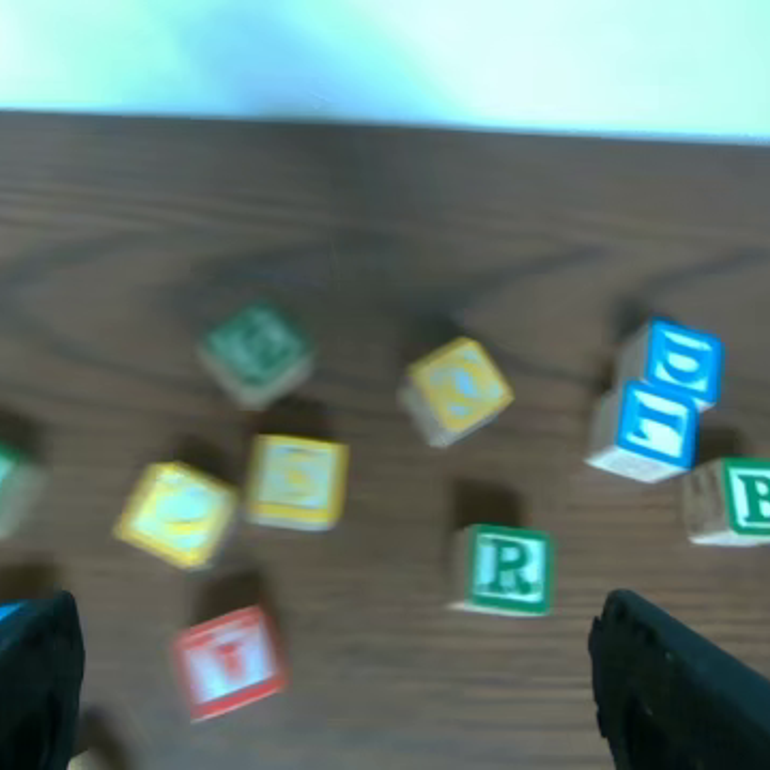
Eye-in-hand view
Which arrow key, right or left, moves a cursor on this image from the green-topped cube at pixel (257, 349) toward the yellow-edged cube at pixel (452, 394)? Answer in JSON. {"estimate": "right"}
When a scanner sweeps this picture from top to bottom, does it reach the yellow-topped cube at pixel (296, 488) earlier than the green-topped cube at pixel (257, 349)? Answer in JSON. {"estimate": "no"}
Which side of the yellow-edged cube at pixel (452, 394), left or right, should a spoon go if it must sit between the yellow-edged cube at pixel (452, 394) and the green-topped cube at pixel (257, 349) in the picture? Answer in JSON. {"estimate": "left"}
